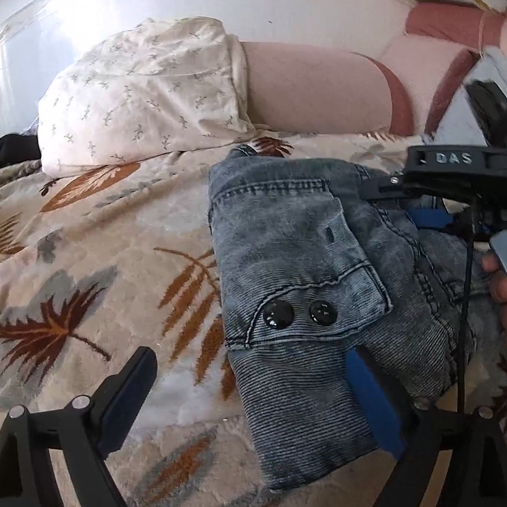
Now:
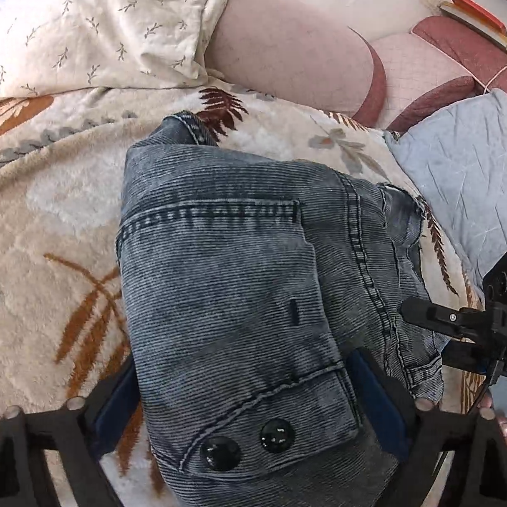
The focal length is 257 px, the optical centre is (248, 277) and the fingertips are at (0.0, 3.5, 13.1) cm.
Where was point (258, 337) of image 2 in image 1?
[306, 252]
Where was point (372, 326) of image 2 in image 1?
[400, 250]
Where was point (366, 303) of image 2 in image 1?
[390, 234]
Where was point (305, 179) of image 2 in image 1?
[328, 167]
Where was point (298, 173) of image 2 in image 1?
[322, 164]
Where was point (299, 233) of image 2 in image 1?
[328, 195]
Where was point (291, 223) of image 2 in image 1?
[322, 191]
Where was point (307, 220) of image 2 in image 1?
[334, 190]
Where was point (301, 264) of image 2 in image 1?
[331, 208]
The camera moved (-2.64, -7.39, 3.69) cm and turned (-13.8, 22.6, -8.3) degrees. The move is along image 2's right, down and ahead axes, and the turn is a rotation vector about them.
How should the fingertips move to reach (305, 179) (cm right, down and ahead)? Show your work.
In image 1: (328, 167)
Lens distortion: too large to triangulate
Depth by eye ~ 12.9 cm
Right of the camera ~ 3.1 cm
Down from the camera ~ -5.3 cm
Offset = (right, down, depth) - fingertips = (3.1, -5.3, 12.9) - (0.0, 3.5, 13.1) = (3.1, -8.8, -0.2) cm
Would closing now pinch that exact spot? no
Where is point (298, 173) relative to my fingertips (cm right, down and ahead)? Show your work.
In image 1: (322, 164)
Lens distortion: too large to triangulate
Depth by eye ~ 12.7 cm
Right of the camera ~ 2.7 cm
Down from the camera ~ -5.6 cm
Offset = (right, down, depth) - fingertips = (2.7, -5.6, 12.7) - (0.0, 3.5, 13.1) = (2.7, -9.1, -0.4) cm
Would closing now pinch that exact spot? no
